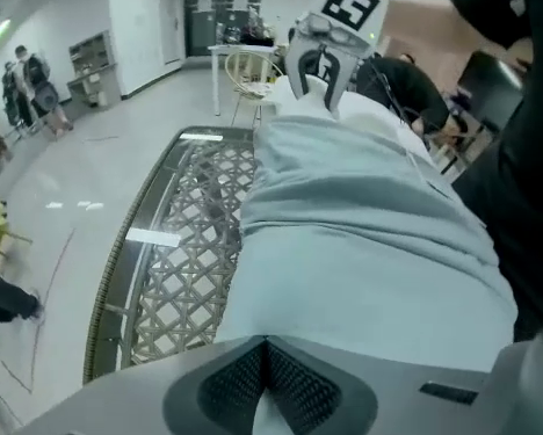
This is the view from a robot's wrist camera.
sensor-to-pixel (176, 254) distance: 23.8 centimeters.
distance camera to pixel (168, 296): 20.1 centimeters.
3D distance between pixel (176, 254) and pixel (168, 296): 6.4 centimeters.
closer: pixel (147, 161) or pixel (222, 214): Pixel (222, 214).
